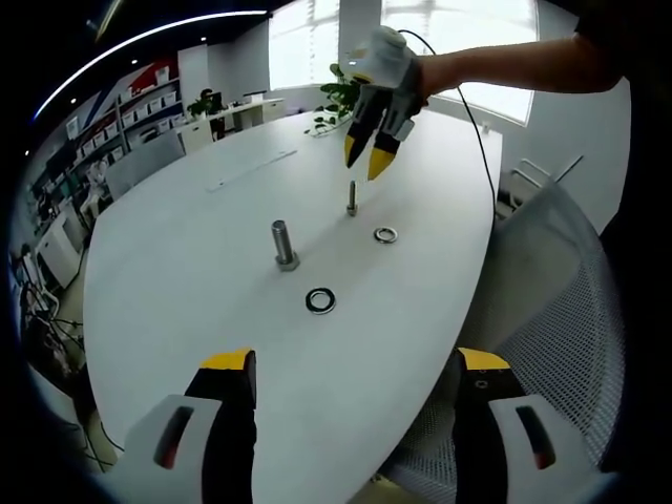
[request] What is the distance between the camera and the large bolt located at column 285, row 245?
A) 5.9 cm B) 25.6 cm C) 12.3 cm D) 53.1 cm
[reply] B
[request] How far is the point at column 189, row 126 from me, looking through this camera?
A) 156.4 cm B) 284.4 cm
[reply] A
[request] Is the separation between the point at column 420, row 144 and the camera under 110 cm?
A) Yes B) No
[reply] A
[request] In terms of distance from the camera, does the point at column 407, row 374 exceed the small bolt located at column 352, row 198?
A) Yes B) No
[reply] B
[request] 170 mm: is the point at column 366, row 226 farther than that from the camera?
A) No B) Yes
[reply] B
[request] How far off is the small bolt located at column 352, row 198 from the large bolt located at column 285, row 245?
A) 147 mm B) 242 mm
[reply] A
